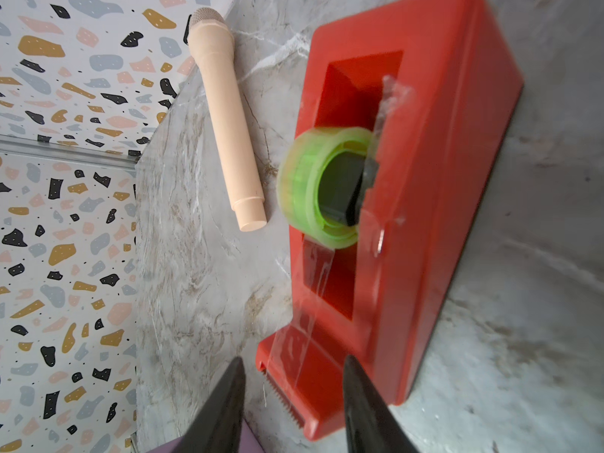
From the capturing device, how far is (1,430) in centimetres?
54.5

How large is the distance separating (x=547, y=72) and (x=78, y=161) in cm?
93.1

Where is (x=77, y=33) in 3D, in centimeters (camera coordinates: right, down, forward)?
(-33.2, -26.7, 36.0)

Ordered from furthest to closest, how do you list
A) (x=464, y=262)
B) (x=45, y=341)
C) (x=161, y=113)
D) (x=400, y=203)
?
(x=45, y=341) → (x=161, y=113) → (x=464, y=262) → (x=400, y=203)

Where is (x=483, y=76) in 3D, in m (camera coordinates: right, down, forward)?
(0.053, -0.041, 0.076)

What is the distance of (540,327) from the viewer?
0.331ft

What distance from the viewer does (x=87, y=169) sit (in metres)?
0.697

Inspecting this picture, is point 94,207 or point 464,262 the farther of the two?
point 94,207

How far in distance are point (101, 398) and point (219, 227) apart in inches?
27.75

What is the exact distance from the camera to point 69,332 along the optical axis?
63.7 cm

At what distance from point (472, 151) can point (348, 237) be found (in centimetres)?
5.0

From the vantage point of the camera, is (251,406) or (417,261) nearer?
(417,261)

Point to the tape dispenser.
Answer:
[427,196]

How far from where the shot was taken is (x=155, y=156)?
1.802ft

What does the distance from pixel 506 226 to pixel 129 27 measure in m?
0.503

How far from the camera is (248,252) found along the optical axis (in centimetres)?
25.8

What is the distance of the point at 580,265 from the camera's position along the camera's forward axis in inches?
3.68

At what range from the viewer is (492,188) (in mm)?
112
